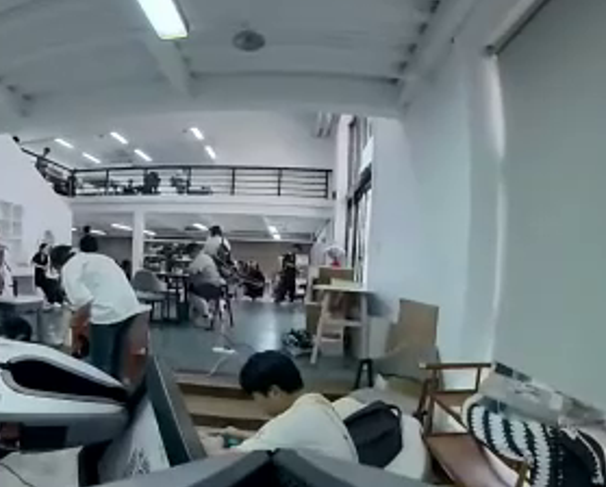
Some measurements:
Depth-wise, which is further back, the surface at (305, 229) or the surface at (526, 159)?
=> the surface at (305, 229)
What distance is the surface at (463, 148) from the camera at?
=> 183 cm
please estimate depth for the surface at (435, 135)
=> 224 cm
For my depth test, please say which of the surface at (122, 14) and the surface at (539, 205) is the farther object.
=> the surface at (122, 14)
If I'm looking through this camera, how far away is the surface at (418, 11)?
=> 198 cm
